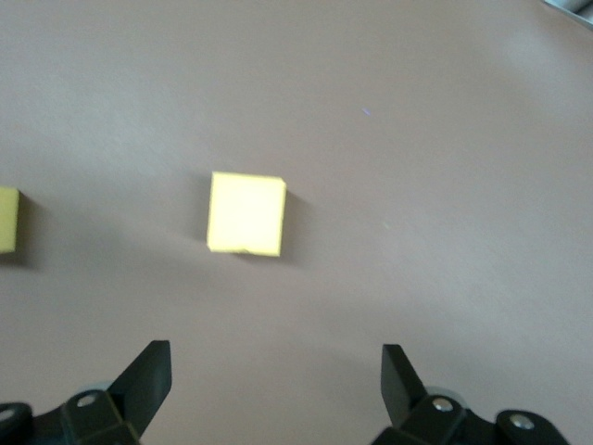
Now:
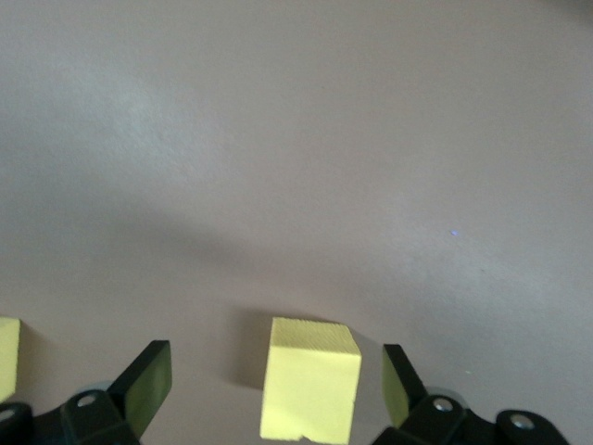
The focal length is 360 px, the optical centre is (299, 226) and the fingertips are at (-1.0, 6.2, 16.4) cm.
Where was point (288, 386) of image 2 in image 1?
[227, 204]
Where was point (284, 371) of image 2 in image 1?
[224, 194]
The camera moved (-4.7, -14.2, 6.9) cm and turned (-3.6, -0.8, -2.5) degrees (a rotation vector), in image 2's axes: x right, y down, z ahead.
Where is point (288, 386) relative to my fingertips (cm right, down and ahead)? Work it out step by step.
Same point in image 1: (227, 204)
Lens distortion: small
With the camera's turn undone = (227, 204) rotated by (3.6, 0.8, 2.5) degrees = (233, 178)
Shift in y = 178 - 386 = -208 px
Pixels from centre = 178 - 226 = -48 px
Depth = (focal length × move down - pixels from centre × move ahead) / shift = (360 × (-14.2) - (-48) × 6.9) / (-208) = (-5112 - (-331.2)) / (-208) = -4780.8 / (-208) = 23.0 cm
Right of the camera = (x - centre x) × depth / focal length = (288 - 299) × 23.0 / 360 = -0.7 cm
Down from the camera = (y - centre y) × depth / focal length = (386 - 226) × 23.0 / 360 = 10.2 cm
From the fingertips = (right, down, depth) - fingertips = (-0.7, 10.2, 23.0) - (-1.0, 6.2, 16.4) = (0.3, 4.0, 6.6) cm
Between the fingers? no
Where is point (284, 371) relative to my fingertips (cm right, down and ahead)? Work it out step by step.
Same point in image 1: (224, 194)
Lens distortion: small
With the camera's turn undone = (224, 194) rotated by (3.6, 0.8, 2.5) degrees = (231, 168)
Shift in y = 168 - 371 = -203 px
Pixels from centre = 168 - 226 = -58 px
Depth = (focal length × move down - pixels from centre × move ahead) / shift = (360 × (-14.2) - (-58) × 6.9) / (-203) = (-5112 - (-400.2)) / (-203) = -4711.8 / (-203) = 23.2 cm
Right of the camera = (x - centre x) × depth / focal length = (284 - 299) × 23.2 / 360 = -1.0 cm
Down from the camera = (y - centre y) × depth / focal length = (371 - 226) × 23.2 / 360 = 9.3 cm
From the fingertips = (right, down, depth) - fingertips = (-1.0, 9.3, 23.2) - (-1.0, 6.2, 16.4) = (0.0, 3.1, 6.8) cm
Between the fingers? no
